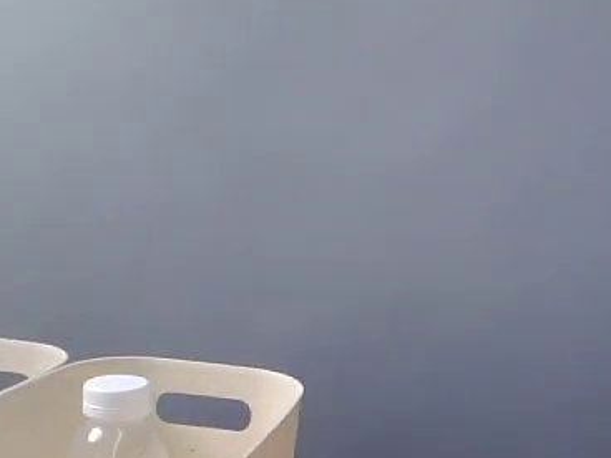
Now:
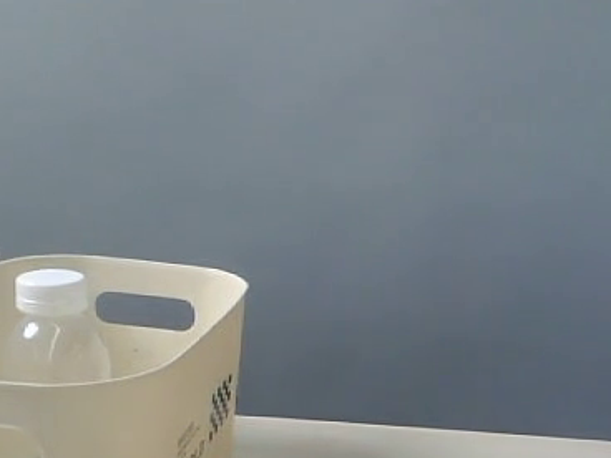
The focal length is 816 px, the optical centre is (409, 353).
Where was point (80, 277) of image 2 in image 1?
[144, 383]
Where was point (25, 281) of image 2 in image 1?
[92, 387]
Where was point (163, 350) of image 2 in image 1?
[219, 452]
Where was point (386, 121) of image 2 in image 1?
[439, 227]
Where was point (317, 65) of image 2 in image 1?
[374, 175]
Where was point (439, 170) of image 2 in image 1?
[491, 272]
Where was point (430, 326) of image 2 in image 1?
[482, 425]
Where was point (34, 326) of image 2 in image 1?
[98, 430]
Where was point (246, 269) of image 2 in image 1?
[301, 367]
